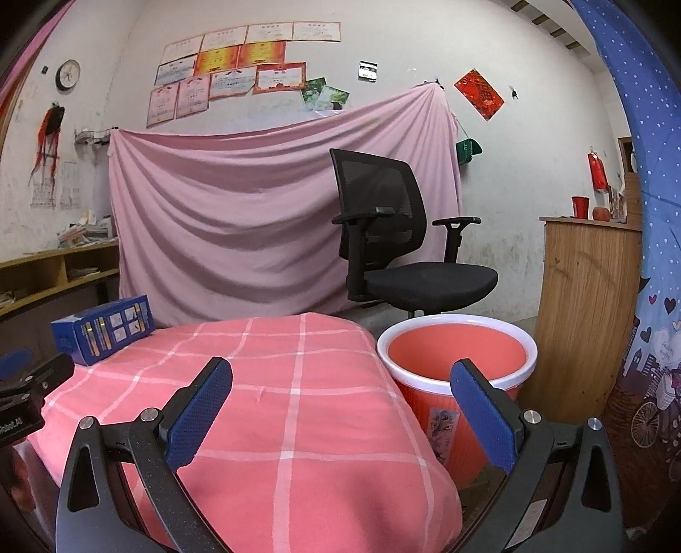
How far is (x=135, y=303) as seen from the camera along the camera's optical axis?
38.1 cm

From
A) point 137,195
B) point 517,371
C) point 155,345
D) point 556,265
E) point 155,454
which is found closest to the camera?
point 155,454

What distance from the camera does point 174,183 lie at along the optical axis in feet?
3.414

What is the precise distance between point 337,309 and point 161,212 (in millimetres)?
1012

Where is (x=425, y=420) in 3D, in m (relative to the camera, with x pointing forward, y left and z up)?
(0.324, -0.125, -0.195)

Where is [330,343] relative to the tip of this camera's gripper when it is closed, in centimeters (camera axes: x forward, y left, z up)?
(26.4, 1.2, -5.5)

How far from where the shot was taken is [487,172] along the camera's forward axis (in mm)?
1310

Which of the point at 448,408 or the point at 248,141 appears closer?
the point at 448,408

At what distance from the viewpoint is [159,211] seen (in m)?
1.031

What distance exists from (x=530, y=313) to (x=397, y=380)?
1842 millimetres

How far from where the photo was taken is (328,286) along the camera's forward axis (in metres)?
1.238

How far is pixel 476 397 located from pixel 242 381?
0.839 ft

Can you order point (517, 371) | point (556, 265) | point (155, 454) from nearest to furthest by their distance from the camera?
point (155, 454) → point (517, 371) → point (556, 265)

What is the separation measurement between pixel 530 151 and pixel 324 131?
58.63 inches

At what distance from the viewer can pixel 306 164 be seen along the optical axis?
1.144 metres

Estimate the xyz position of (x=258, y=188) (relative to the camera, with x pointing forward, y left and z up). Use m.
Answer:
(1.146, 0.375, 0.454)

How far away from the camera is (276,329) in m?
0.472

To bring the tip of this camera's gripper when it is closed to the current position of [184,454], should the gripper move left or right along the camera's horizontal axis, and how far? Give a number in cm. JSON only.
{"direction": "left", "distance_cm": 4.9}

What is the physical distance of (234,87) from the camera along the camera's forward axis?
3.403 feet

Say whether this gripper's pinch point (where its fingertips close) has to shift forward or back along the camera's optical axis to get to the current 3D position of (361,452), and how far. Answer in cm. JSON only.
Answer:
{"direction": "forward", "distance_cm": 3.7}

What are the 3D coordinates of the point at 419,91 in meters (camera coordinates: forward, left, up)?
(1.145, -0.463, 1.102)

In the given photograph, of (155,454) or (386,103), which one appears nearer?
(155,454)

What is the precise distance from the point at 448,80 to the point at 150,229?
1931mm

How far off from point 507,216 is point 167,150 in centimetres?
200.5

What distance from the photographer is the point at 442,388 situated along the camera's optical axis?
286 millimetres

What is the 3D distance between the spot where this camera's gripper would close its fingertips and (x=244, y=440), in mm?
126

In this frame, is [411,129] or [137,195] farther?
[411,129]
